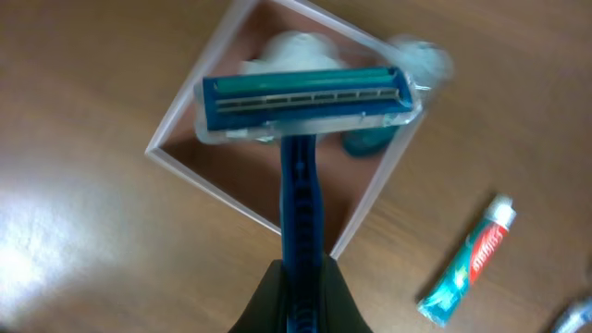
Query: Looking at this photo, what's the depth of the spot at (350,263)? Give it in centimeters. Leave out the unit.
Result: 33.5
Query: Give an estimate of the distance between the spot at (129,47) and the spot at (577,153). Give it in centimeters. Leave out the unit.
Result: 55.2
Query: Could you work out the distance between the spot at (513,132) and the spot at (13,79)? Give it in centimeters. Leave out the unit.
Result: 63.4
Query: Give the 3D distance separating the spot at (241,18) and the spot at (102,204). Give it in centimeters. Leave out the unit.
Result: 27.7
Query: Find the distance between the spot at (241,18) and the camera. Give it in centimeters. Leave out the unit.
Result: 30.8
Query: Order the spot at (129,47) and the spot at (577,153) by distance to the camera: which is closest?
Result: spot at (577,153)
